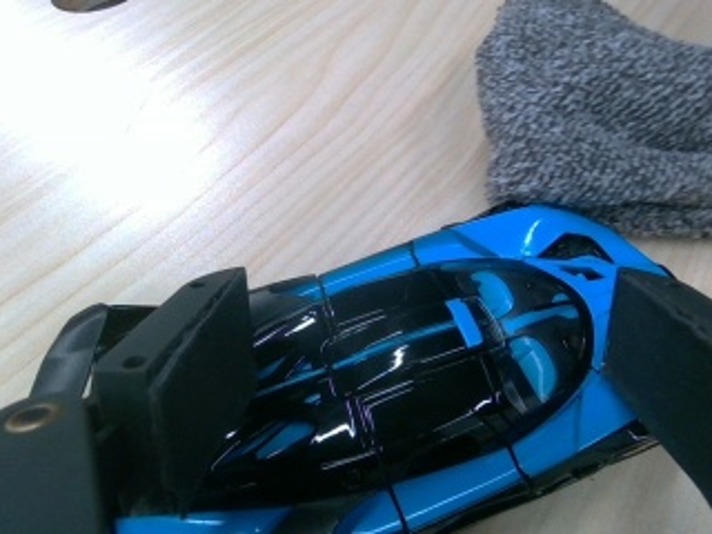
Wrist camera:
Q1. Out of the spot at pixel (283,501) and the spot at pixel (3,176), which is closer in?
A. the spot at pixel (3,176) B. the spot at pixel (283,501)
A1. B. the spot at pixel (283,501)

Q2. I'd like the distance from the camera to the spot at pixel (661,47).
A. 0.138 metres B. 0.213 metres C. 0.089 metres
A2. A. 0.138 metres

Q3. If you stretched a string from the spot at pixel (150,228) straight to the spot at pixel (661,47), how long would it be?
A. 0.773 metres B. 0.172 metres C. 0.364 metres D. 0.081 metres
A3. B. 0.172 metres

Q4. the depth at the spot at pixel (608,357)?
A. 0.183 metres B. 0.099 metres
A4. B. 0.099 metres

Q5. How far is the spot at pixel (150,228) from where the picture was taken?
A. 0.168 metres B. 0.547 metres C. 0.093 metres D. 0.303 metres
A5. A. 0.168 metres

